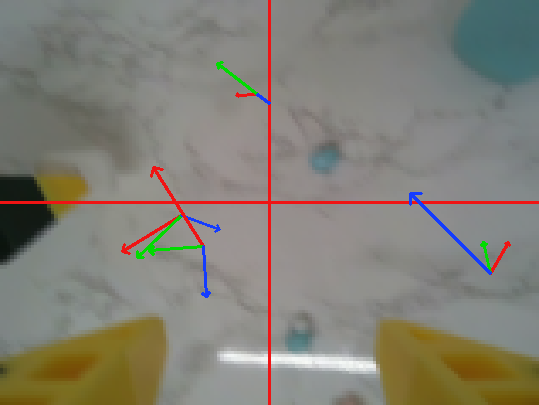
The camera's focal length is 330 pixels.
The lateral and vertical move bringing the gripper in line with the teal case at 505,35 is 5.4 inches right and 3.1 inches up.
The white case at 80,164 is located 9.8 inches from the end effector's fingertips.
